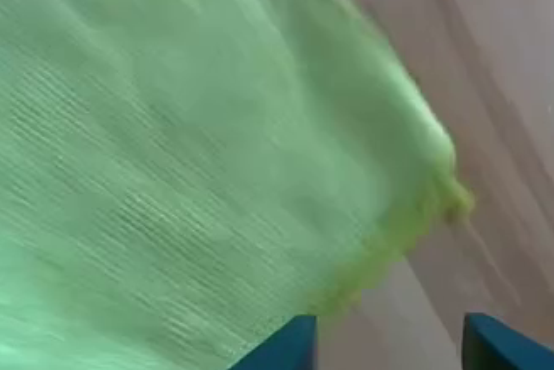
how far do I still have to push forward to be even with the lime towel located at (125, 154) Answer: Approximately 45 mm.
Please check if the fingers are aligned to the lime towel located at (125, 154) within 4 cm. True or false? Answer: False.
